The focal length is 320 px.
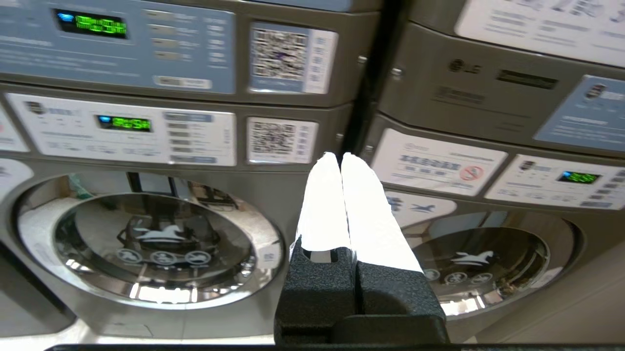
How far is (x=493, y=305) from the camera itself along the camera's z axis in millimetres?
929

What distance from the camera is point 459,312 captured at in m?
0.932

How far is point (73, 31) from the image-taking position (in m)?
0.350

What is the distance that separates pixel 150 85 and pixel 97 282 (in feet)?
2.013

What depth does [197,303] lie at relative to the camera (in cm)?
87.2

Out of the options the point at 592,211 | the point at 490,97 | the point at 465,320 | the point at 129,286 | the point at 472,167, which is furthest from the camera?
the point at 465,320

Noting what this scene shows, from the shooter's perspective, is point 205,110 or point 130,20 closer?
point 130,20

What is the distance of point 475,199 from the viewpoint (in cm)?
56.8

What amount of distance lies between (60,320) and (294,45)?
1.198 meters

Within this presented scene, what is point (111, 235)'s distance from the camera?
66.3 centimetres

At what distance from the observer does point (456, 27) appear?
362 mm

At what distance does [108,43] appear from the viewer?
36.1 cm

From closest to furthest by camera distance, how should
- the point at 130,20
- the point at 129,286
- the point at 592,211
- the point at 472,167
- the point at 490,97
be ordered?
the point at 130,20, the point at 490,97, the point at 472,167, the point at 592,211, the point at 129,286

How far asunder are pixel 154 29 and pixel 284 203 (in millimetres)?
362

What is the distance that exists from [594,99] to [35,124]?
0.756 meters

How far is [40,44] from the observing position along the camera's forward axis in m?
0.358

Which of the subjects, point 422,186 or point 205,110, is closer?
point 205,110

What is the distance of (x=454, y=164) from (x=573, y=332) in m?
1.141

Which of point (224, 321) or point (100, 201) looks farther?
point (224, 321)

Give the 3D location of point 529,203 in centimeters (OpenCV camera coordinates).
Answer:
(39.5, 5.2, 57.4)

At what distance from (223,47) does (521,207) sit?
1.881 ft

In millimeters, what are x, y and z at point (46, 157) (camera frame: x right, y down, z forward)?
(-403, -27, 482)

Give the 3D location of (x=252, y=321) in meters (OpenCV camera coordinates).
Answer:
(-0.196, 0.477, 1.035)
